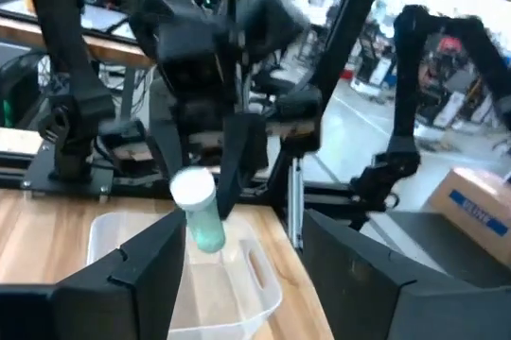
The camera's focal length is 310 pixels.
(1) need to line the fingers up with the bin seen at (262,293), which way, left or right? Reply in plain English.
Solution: Right!
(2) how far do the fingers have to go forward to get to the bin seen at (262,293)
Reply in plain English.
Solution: Looks like 190mm.
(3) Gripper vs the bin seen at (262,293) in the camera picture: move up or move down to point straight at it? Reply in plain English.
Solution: Go down.
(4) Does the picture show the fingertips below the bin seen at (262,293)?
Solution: No.
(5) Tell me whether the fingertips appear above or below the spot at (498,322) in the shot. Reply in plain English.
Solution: The fingertips appear above the spot at (498,322) in the shot.
